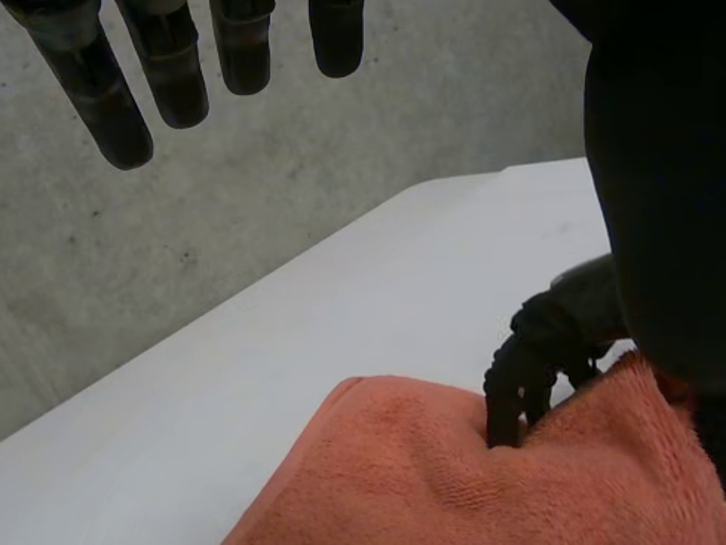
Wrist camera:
point <449, 251> depth: 63.6 centimeters.
viewer distance to point <585, 377>: 28.3 centimeters.
point <388, 363>–point <74, 296> distance: 38.6 centimeters.
distance camera to point <379, 39>: 94.3 centimeters.
point <12, 504> distance from viewpoint: 45.7 centimeters.
point <388, 363> depth estimate: 45.7 centimeters.
point <74, 296> distance from lens: 63.8 centimeters.
